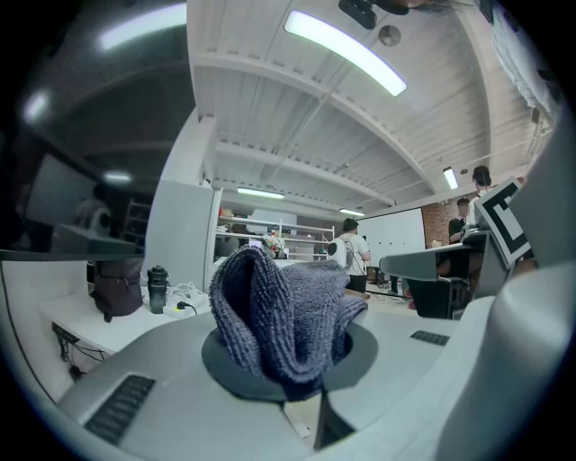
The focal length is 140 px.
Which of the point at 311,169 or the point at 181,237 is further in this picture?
the point at 311,169

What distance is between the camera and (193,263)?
0.816 metres

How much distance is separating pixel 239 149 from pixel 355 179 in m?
2.830

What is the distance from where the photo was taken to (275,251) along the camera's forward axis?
2.002 m

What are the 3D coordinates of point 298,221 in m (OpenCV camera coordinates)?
(0.502, -0.231, 5.139)

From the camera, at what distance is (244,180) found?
141.55 inches

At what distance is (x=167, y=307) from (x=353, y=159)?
10.805 feet

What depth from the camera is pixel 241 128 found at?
1839mm

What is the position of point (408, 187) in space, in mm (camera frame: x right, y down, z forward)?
(3655, -1199, 3143)

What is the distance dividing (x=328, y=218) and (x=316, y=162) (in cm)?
291.2

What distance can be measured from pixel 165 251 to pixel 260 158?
7.380 ft

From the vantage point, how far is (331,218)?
5229 mm

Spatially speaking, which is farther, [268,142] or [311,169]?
[311,169]

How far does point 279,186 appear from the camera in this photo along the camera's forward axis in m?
3.924

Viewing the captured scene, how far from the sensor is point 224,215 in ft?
10.866

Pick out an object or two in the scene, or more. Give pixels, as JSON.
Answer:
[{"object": "cloth", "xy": [283, 315]}]

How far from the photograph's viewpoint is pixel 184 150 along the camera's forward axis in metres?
1.276

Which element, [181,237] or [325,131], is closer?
[181,237]
